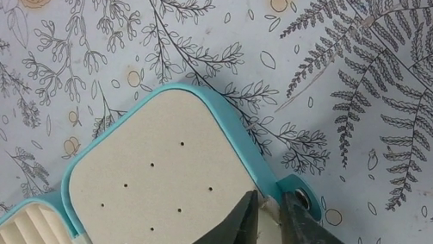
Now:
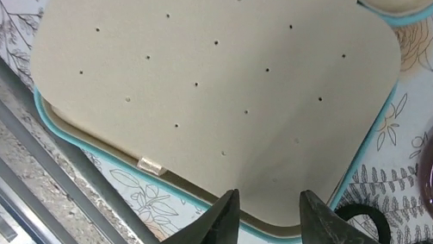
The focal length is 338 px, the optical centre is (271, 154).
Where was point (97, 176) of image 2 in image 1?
out of view
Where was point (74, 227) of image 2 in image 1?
out of view
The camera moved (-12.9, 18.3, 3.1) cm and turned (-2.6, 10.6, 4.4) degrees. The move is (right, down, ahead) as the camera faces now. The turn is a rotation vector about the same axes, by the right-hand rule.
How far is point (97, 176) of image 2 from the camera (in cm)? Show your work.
In image 1: out of view, so can't triangulate
Depth by eye ~ 21.1 cm
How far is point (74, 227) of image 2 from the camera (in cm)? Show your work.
In image 1: out of view, so can't triangulate
Depth by eye ~ 22.1 cm
